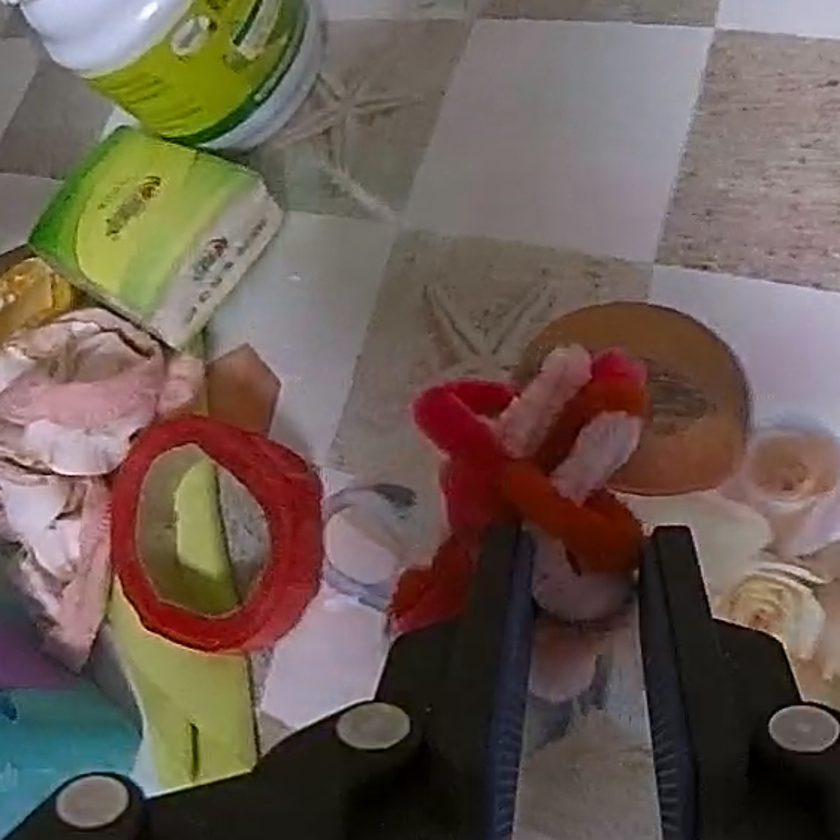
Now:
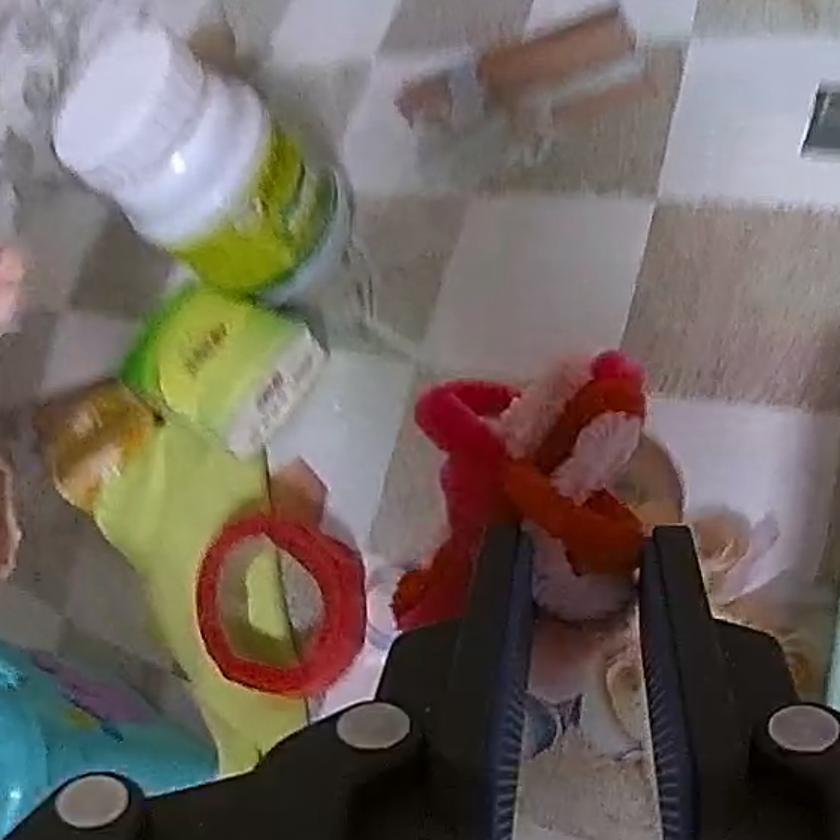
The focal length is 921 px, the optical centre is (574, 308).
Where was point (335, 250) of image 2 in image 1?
[300, 85]
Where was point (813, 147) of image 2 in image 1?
out of view
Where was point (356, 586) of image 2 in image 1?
[311, 512]
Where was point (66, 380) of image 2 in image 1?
out of view
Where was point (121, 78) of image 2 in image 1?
out of view
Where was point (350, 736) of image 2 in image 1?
on the gripper
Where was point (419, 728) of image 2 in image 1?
on the gripper
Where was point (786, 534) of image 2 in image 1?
out of view
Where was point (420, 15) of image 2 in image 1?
out of view
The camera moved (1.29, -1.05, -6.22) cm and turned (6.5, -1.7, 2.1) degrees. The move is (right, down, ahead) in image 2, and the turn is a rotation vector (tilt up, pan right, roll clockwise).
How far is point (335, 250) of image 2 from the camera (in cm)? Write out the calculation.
In image 1: (300, 85)
Lens distortion: too large to triangulate
Depth by eye ~ 31.1 cm
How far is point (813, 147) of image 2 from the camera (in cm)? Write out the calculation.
In image 1: out of view, so can't triangulate
Depth by eye ~ 26.4 cm
